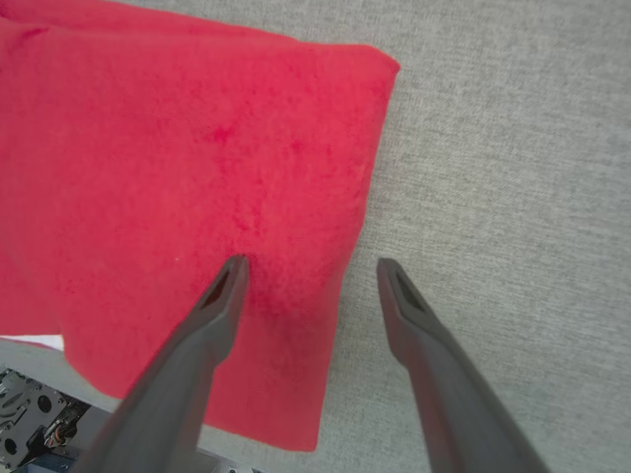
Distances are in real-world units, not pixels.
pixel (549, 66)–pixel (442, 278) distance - 9 centimeters.
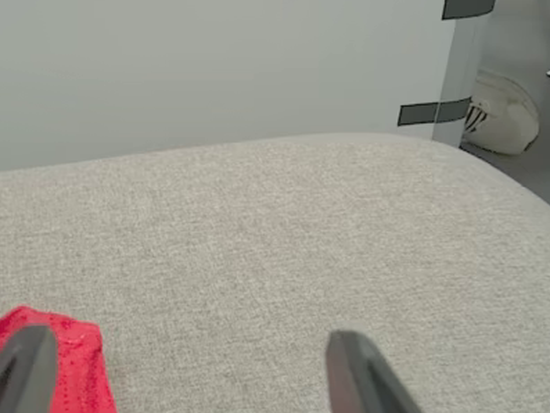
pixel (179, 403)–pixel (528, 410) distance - 12 centimeters.
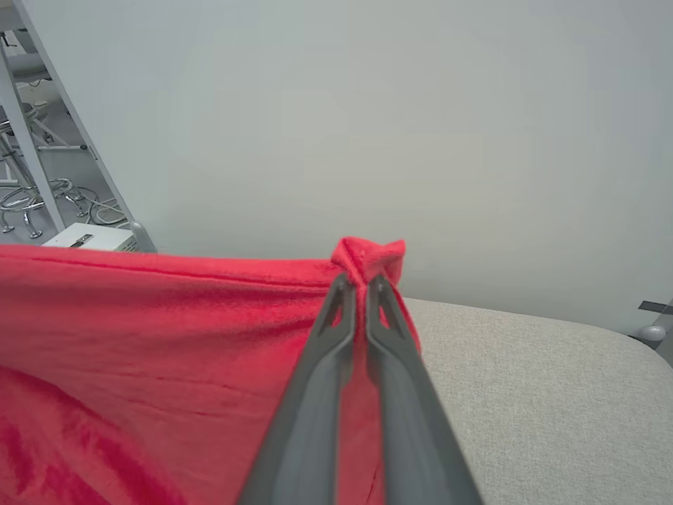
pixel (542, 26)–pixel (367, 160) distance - 28 centimeters.
